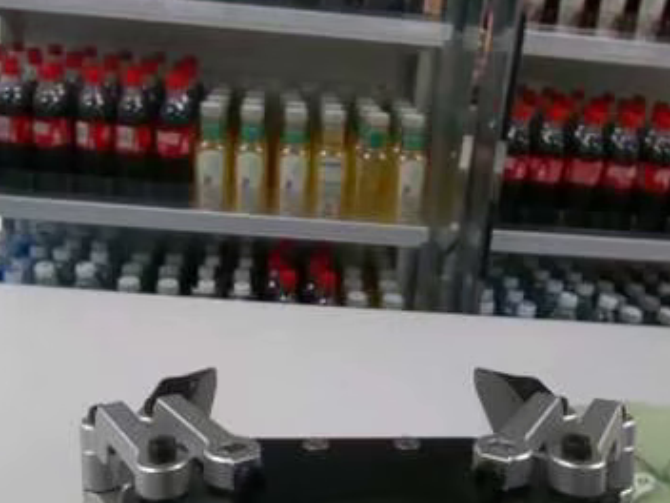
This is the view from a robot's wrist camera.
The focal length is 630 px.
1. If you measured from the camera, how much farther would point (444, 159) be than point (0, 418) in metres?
Roughly 0.686 m.
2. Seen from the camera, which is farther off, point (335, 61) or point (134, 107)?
Point (335, 61).
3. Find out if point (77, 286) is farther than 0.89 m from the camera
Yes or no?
Yes.
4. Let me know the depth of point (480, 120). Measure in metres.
Roughly 1.015 m.
